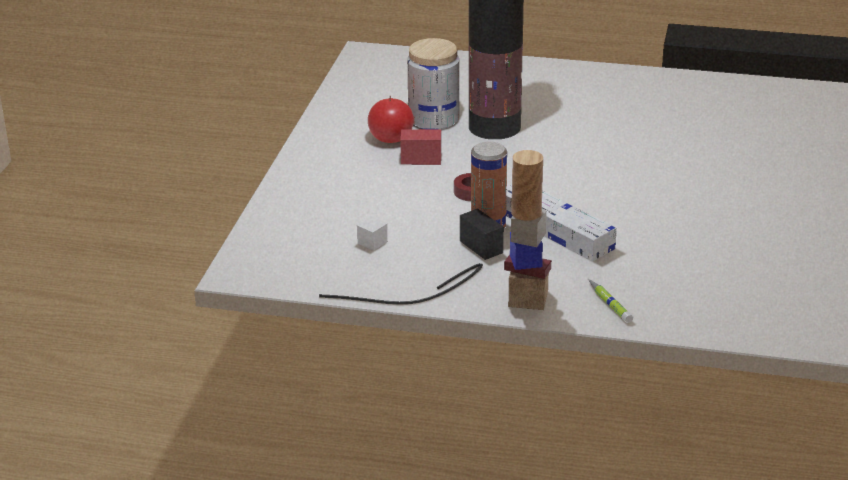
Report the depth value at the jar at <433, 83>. ~2.64 m
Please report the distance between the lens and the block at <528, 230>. ~2.17 m
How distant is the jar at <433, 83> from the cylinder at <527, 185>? ~0.55 m
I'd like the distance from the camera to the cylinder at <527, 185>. ~2.14 m
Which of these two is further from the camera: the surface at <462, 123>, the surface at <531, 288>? The surface at <462, 123>
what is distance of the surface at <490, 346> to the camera ~3.19 m
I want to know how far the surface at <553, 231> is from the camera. ~2.38 m
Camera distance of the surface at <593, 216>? ~2.38 m
